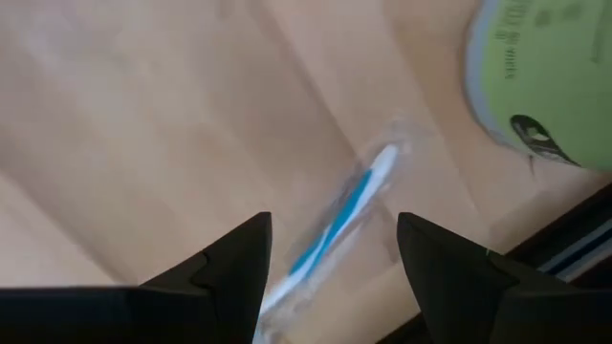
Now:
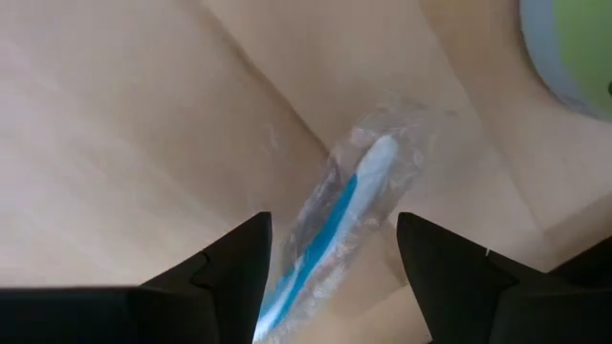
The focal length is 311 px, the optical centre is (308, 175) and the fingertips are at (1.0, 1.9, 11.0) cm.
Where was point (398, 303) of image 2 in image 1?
[391, 278]
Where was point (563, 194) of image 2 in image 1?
[498, 201]
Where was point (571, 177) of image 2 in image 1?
[502, 189]
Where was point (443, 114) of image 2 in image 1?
[425, 134]
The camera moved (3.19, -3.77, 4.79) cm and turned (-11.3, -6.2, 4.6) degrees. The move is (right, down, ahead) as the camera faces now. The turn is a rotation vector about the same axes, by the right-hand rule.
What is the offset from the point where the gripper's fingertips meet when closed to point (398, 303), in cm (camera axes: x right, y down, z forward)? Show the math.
Same point in image 1: (391, 278)
Lens distortion: small
Corrected for the turn = (391, 278) rotated by (11.3, 6.2, -4.6) degrees = (430, 208)
Shift in y = 208 - 303 = -95 px
Pixels from centre = 208 - 175 = 33 px
Depth = (focal length * move down - pixels from centre * move ahead) / shift = (311 * (-3.77) - 33 * 4.79) / (-95) = (-1172.47 - 158.07) / (-95) = -1330.54 / (-95) = 14.0 cm
Right of the camera = (x - centre x) * depth / focal length = (398 - 308) * 14.0 / 311 = 4.1 cm
Down from the camera = (y - centre y) * depth / focal length = (303 - 175) * 14.0 / 311 = 5.8 cm
From the fingertips = (right, down, depth) - fingertips = (4.1, 5.8, 14.0) - (1.0, 1.9, 11.0) = (3.1, 3.9, 3.0) cm
Between the fingers? no
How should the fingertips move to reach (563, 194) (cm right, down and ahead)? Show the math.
Same point in image 1: (498, 201)
Lens distortion: small
Corrected for the turn = (498, 201) rotated by (11.3, 6.2, -4.6) degrees = (549, 121)
Shift in y = 121 - 194 = -73 px
Pixels from centre = 121 - 175 = -54 px
Depth = (focal length * move down - pixels from centre * move ahead) / shift = (311 * (-3.77) - (-54) * 4.79) / (-73) = (-1172.47 - (-258.66)) / (-73) = -913.81 / (-73) = 12.5 cm
Right of the camera ~ 10.4 cm
Down from the camera ~ 0.8 cm
From the fingertips = (right, down, depth) - fingertips = (10.4, 0.8, 12.5) - (1.0, 1.9, 11.0) = (9.4, -1.1, 1.5) cm
Between the fingers? no
